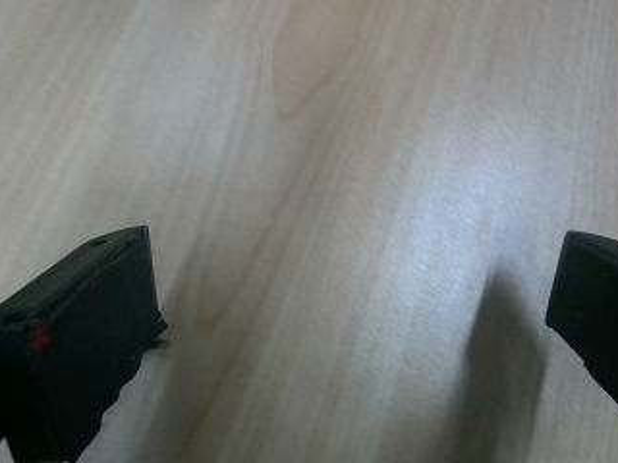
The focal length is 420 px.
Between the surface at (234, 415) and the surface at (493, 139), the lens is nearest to the surface at (234, 415).
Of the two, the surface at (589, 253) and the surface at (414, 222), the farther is the surface at (414, 222).
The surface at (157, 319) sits 0.098 m from the camera.
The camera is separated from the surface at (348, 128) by 0.116 m.
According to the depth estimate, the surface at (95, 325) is 0.069 m from the camera.
